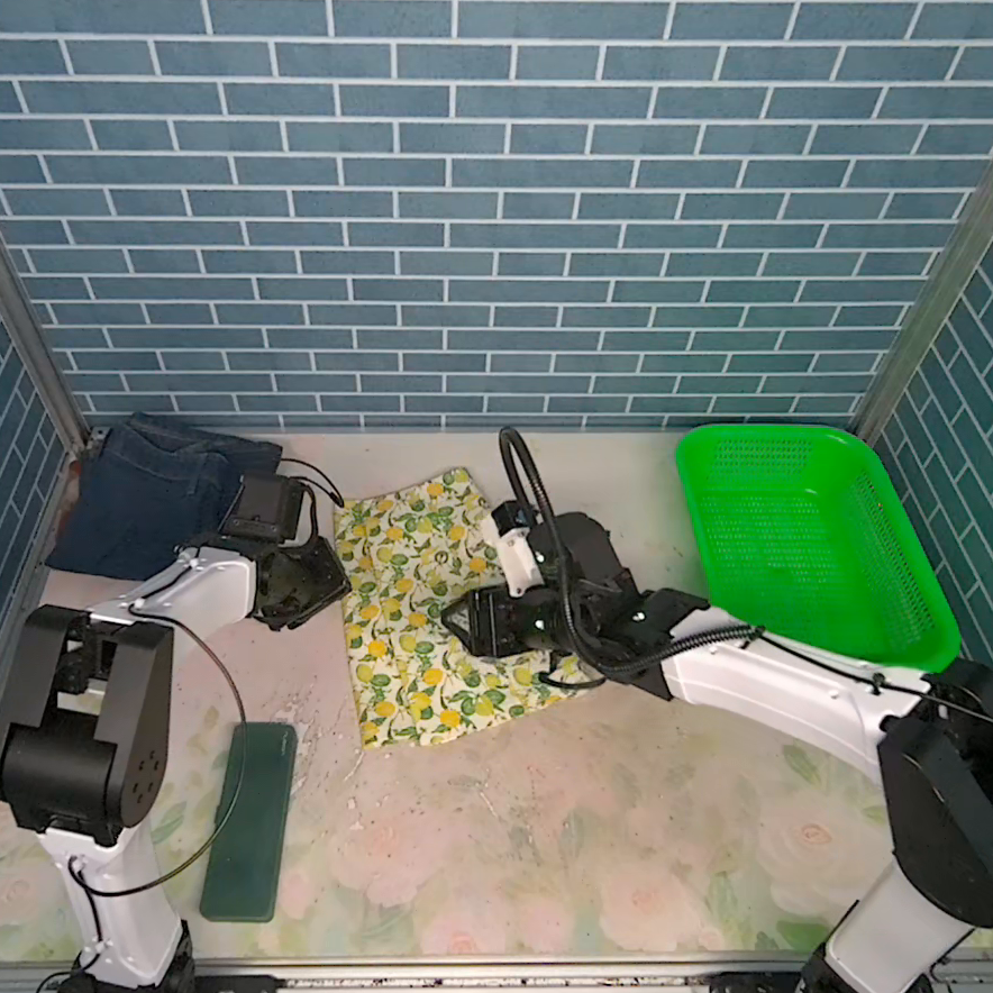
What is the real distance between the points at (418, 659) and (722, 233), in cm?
64.6
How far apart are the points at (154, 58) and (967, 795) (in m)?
0.96
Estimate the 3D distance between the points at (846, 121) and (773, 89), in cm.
10.0
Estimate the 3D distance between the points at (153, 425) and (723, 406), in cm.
83.3
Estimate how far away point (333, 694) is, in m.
0.97
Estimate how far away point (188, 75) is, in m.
0.88
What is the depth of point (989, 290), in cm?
101.1
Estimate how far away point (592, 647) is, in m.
0.67
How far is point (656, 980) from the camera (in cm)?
79.0
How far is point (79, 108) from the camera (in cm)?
90.8
